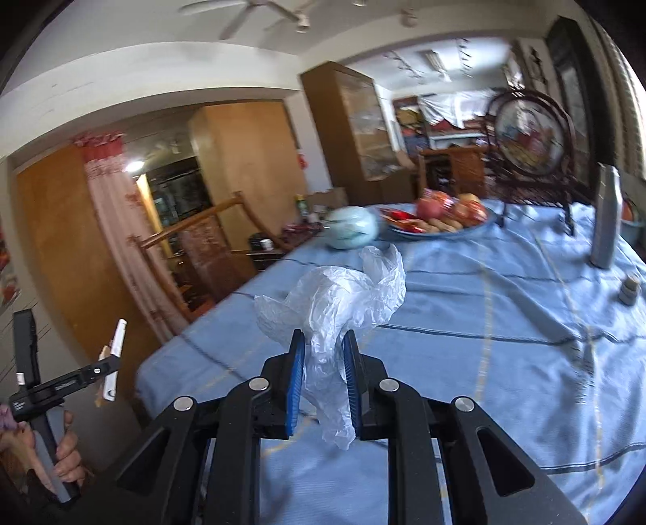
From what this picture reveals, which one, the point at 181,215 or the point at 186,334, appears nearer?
the point at 186,334

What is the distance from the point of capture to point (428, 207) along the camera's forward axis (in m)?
0.586

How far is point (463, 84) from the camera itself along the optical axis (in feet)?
9.540

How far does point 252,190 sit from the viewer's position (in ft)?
6.790

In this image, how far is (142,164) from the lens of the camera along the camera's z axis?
2271 millimetres

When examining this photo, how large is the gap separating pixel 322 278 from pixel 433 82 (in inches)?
199.74

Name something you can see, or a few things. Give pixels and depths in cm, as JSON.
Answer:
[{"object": "blue-clothed counter", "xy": [485, 323], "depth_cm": 26.1}]

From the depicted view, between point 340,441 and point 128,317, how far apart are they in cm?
174.2

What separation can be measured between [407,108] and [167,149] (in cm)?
425.8

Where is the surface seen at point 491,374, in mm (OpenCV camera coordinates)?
(166, 99, 193)

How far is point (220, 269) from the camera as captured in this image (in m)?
0.968

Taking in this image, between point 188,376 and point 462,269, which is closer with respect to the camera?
point 188,376

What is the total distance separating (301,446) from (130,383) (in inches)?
69.64

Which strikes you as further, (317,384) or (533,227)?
(533,227)

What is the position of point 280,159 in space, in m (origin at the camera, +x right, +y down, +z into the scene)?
(-0.455, -1.164, 2.301)

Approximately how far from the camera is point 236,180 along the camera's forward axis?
1.930 m

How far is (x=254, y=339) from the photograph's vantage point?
1.151ft

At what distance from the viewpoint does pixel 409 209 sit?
697mm
